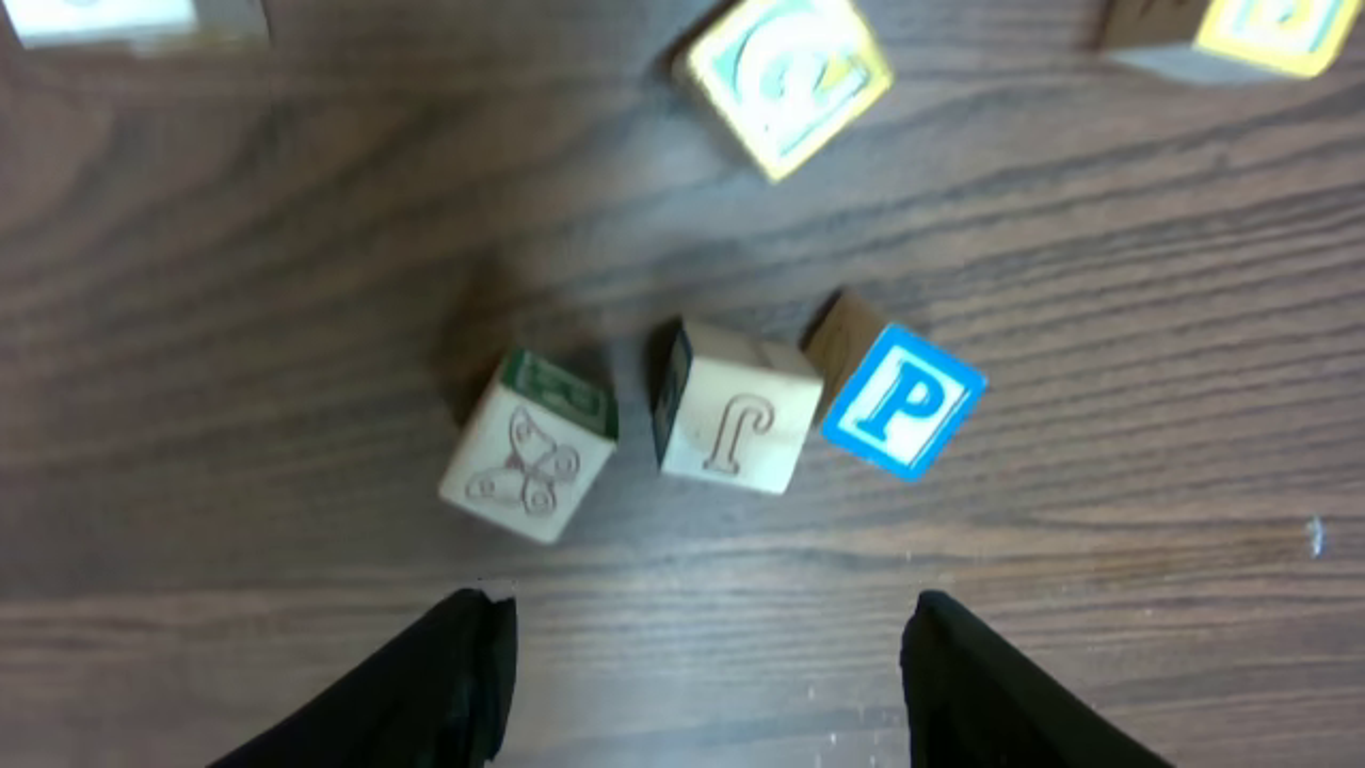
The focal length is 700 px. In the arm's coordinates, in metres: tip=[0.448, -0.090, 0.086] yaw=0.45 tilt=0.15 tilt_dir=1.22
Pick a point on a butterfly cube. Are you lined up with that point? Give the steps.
Butterfly cube: pixel (530, 444)
Spot straight below the gripper: (646, 414)
Error right in the image: about -0.025 m
Error up in the image: about 0.000 m
Image right, in the arm's axes = (cos(yaw), sin(yaw)) = (cos(0.45), sin(0.45)) = (0.900, 0.435)
Image up, in the arm's axes = (-sin(yaw), cos(yaw)) = (-0.435, 0.900)
Move = error right * image right + error up * image up = -0.025 * (0.900, 0.435) + 0.000 * (-0.435, 0.900) = (-0.023, -0.011) m
Goal = tip + move = (0.448, -0.090) + (-0.023, -0.011) = (0.425, -0.101) m
Length of the move = sqrt((-0.023)^2 + (-0.011)^2) = 0.025 m
Lined up (within 0.02 m)? 0.025 >= 0.02, so no
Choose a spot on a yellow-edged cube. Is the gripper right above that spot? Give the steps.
Yellow-edged cube: pixel (788, 77)
Spot straight below the gripper: (646, 414)
Error right in the image: about 0.027 m
Error up in the image: about 0.074 m
Image right, in the arm's axes = (cos(yaw), sin(yaw)) = (cos(0.45), sin(0.45)) = (0.900, 0.435)
Image up, in the arm's axes = (-sin(yaw), cos(yaw)) = (-0.435, 0.900)
Move = error right * image right + error up * image up = 0.027 * (0.900, 0.435) + 0.074 * (-0.435, 0.900) = (-0.008, 0.078) m
Goal = tip + move = (0.448, -0.090) + (-0.008, 0.078) = (0.440, -0.012) m
Length of the move = sqrt((-0.008)^2 + 0.078^2) = 0.078 m
Lined up (within 0.02 m)? 0.078 >= 0.02, so no
